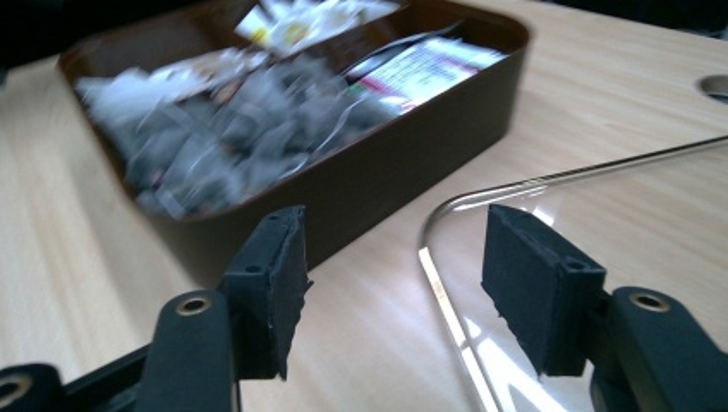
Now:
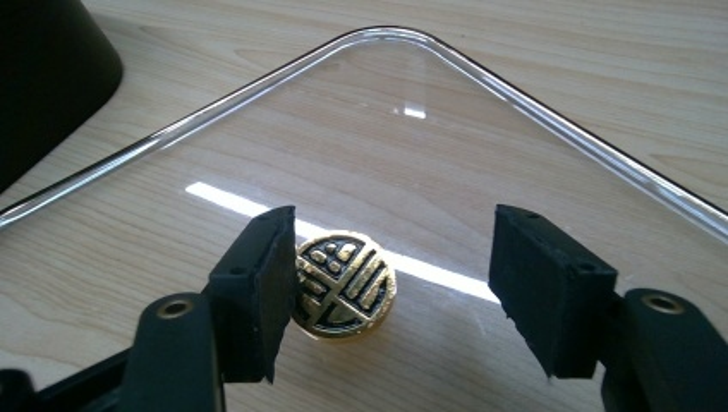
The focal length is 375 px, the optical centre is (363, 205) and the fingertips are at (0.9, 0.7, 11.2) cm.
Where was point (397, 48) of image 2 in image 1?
out of view
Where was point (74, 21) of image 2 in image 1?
[506, 83]
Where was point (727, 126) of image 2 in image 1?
out of view
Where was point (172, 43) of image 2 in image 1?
[551, 107]
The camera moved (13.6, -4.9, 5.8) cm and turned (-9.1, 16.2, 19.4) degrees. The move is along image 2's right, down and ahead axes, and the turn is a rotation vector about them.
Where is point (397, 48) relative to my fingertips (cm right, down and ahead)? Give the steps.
Same point in image 1: out of view, so can't triangulate
Depth ≈ 21.0 cm
Right of the camera = (x − centre x) × depth ÷ focal length = (397 − 363) × 21.0 ÷ 375 = 1.9 cm
Down from the camera = (y − centre y) × depth ÷ focal length = (48 − 205) × 21.0 ÷ 375 = -8.8 cm
Offset = (right, down, depth) − fingertips = (1.9, -8.8, 21.0) − (0.9, 0.7, 11.2) = (1.0, -9.5, 9.8) cm
Would closing now pinch that exact spot? no
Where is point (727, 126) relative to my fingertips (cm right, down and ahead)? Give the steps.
Same point in image 1: out of view, so can't triangulate
Depth ≈ 16.6 cm
Right of the camera = (x − centre x) × depth ÷ focal length = (727 − 363) × 16.6 ÷ 375 = 16.1 cm
Down from the camera = (y − centre y) × depth ÷ focal length = (126 − 205) × 16.6 ÷ 375 = -3.5 cm
Offset = (right, down, depth) − fingertips = (16.1, -3.5, 16.6) − (0.9, 0.7, 11.2) = (15.2, -4.2, 5.4) cm
Would closing now pinch that exact spot? no
